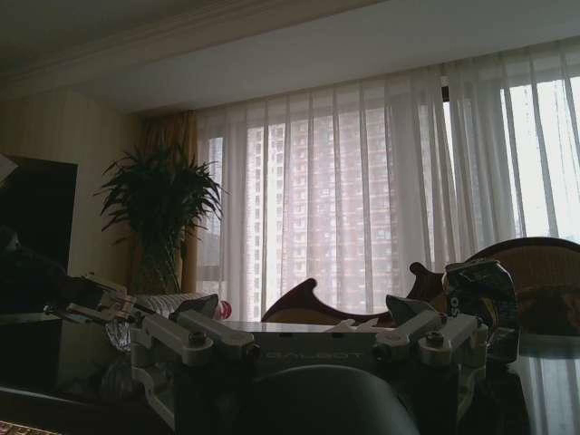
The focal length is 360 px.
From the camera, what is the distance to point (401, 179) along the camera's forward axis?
2352 millimetres

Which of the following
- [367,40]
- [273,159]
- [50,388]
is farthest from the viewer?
[273,159]

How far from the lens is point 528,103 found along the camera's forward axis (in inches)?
85.84

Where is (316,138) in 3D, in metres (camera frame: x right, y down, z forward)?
(0.224, -0.600, 2.612)

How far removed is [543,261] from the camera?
1.47 meters

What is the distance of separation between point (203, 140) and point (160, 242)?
119.0 centimetres

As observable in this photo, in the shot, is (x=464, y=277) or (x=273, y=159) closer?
(x=464, y=277)

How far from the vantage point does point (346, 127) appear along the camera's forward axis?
2547 millimetres

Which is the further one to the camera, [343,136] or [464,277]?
[343,136]

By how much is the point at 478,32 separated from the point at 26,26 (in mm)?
2645

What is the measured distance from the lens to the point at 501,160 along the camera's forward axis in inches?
85.82

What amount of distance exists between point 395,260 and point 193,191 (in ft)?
4.41

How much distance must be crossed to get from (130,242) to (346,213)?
1.72 metres

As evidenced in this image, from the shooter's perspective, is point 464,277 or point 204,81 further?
point 204,81

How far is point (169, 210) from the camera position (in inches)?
81.55

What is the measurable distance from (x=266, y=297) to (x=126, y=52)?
73.06 inches

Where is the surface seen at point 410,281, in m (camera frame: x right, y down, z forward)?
(0.775, 0.385, 2.216)

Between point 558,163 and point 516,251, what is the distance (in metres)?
0.93

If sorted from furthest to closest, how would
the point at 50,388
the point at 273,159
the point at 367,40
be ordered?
the point at 273,159
the point at 367,40
the point at 50,388

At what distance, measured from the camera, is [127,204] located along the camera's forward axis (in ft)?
6.80

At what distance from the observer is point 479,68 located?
231.6cm

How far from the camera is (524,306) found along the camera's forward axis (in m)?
1.28

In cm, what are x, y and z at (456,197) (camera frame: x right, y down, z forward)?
(107.2, -14.3, 222.8)
